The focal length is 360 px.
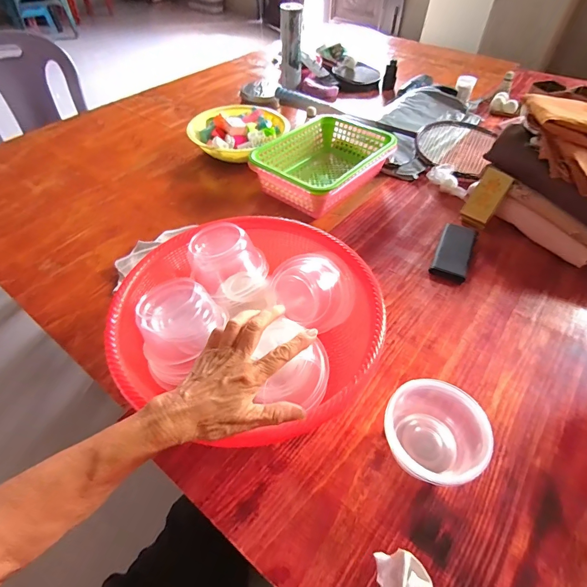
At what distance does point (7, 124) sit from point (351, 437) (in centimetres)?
146.8

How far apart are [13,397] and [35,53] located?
111.3cm

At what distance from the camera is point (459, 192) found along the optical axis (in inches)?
31.99

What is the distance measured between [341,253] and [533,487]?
0.38 meters

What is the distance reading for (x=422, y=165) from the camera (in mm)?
898

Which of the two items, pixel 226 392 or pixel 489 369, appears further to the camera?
pixel 489 369

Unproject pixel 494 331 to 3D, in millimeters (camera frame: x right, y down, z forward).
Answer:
(323, 61, 580)

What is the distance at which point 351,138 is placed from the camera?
91.3 centimetres

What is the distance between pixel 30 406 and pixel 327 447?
0.98m

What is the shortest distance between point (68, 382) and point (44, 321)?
58.5 centimetres

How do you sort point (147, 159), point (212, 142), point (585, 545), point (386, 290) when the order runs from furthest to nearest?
point (147, 159) → point (212, 142) → point (386, 290) → point (585, 545)

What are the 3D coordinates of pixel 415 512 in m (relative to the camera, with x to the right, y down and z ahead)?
(0.143, 0.257, 0.424)

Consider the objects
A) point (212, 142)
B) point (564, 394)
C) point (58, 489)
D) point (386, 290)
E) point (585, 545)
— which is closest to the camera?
point (58, 489)

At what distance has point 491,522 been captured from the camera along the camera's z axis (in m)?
0.41

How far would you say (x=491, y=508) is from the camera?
1.391 ft

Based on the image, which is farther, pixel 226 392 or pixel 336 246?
pixel 336 246

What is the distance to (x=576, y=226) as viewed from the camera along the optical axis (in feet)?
2.19

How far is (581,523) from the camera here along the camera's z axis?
16.27 inches

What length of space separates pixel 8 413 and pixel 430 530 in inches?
44.75

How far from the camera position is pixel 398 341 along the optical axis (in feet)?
1.89

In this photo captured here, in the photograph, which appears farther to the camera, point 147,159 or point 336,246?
point 147,159

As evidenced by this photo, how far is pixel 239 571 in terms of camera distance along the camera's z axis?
492mm

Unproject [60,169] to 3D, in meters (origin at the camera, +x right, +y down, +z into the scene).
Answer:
(-0.580, -0.310, 0.902)
